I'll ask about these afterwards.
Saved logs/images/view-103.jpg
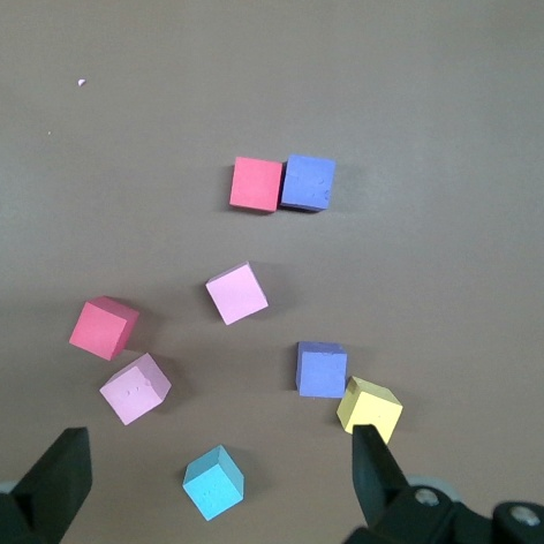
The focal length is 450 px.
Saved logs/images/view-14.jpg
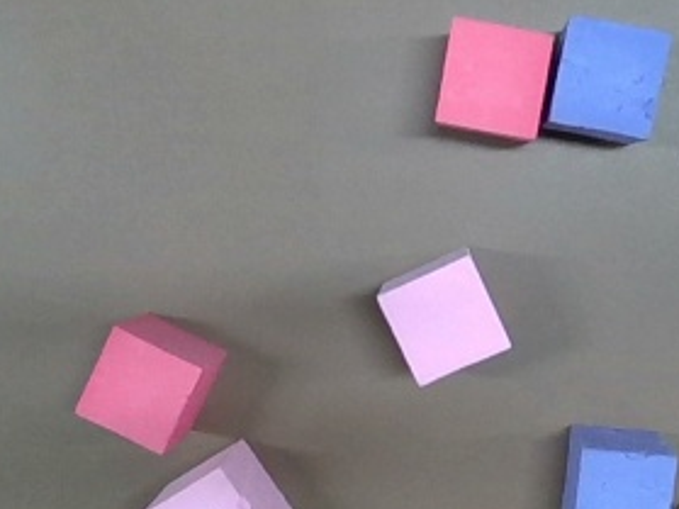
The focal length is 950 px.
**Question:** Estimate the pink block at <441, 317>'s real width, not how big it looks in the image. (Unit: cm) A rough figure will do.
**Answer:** ~6 centimetres

